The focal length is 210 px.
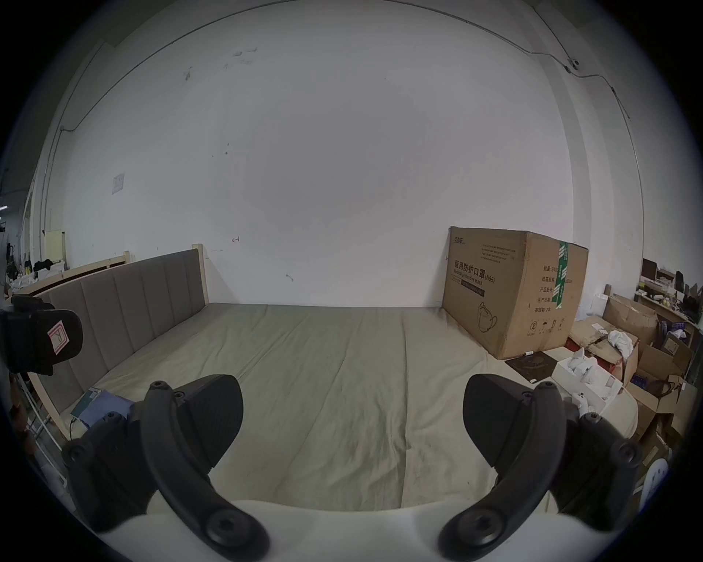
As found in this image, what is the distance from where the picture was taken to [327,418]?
43.2cm

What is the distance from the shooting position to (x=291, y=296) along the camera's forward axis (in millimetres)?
1179

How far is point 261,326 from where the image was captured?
88.5 centimetres

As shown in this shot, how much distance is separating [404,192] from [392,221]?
0.181m

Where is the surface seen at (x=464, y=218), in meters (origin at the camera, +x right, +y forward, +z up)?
(0.670, 1.083, 0.372)

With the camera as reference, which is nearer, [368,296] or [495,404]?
[495,404]

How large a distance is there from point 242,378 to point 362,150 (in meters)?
1.173

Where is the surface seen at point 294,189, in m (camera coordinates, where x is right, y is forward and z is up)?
(-0.310, 1.032, 0.497)

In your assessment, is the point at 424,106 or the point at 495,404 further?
the point at 424,106

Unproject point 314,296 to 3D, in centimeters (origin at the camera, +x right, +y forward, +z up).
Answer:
(-21.3, 118.2, -8.8)

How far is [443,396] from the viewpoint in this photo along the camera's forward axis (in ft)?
1.617

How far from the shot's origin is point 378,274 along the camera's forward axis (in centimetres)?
116.2

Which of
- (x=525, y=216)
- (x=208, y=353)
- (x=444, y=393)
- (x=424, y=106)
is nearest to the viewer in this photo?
(x=444, y=393)

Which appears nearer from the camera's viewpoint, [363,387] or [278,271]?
[363,387]

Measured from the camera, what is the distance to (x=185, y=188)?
0.982 meters

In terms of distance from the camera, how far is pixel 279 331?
859mm

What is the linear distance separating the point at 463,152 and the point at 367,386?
51.76 inches

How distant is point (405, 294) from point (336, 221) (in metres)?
0.577

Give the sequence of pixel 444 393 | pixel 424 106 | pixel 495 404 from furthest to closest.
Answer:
pixel 424 106 > pixel 444 393 > pixel 495 404

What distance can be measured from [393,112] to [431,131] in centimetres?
24.2

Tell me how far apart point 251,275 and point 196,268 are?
35.5 centimetres

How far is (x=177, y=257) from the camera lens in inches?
33.05

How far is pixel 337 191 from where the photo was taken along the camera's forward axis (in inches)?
41.12
